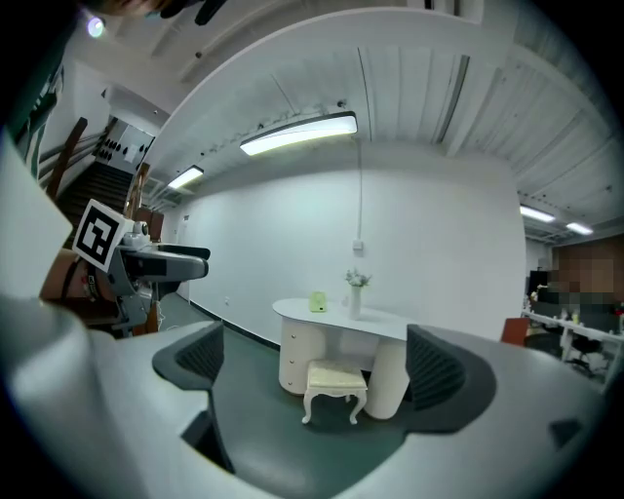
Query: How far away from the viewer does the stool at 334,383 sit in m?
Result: 0.70 meters.
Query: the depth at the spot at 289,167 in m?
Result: 1.81 meters.
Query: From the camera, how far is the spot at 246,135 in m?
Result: 1.49 meters.
